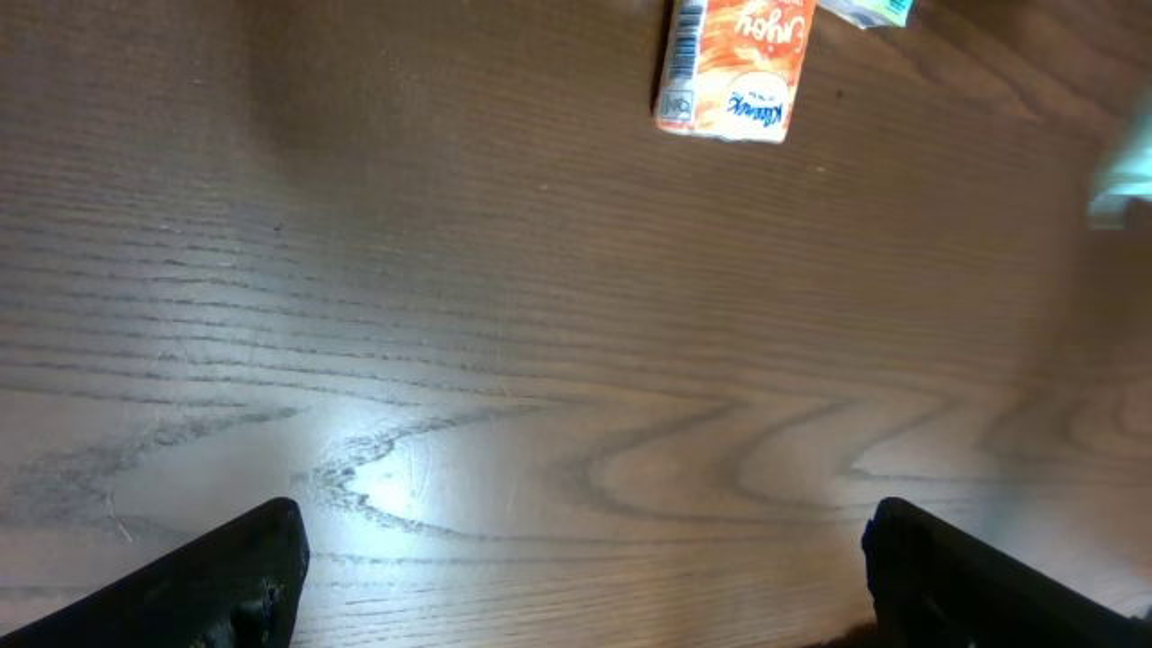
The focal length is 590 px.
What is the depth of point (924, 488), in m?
0.421
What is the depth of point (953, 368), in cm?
38.7
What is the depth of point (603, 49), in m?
0.229
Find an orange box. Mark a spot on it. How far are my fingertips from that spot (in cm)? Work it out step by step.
Where the fingertips would meet: pixel (574, 532), depth ≈ 9.5 cm
Orange box: pixel (738, 38), depth ≈ 21.7 cm
Ahead = object depth - fingertip depth = 21.7 - 9.5 = 12.2 cm
Right of the fingertips ≈ 6.0 cm
Down from the fingertips ≈ -14.1 cm
Distance = √(ahead² + right² + down²) = √(12.2² + 6.0² + (-14.1)²) = 19.6 cm
